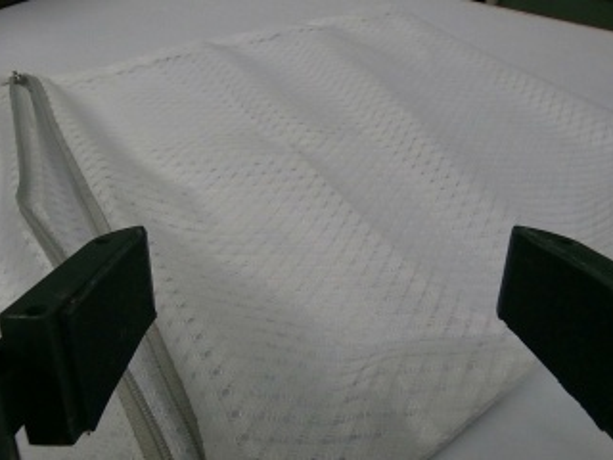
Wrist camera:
In this picture, how far from the camera is the zipper at column 81, row 192? -> 7.3 inches
how far is it pixel column 460, row 384 to the zipper at column 81, row 192 -> 6.9 inches
Give me the depth of pixel column 506, row 307. -> 4.0 inches
Can you estimate how far pixel column 535, row 112 is from pixel column 506, row 307? -> 8.2 inches
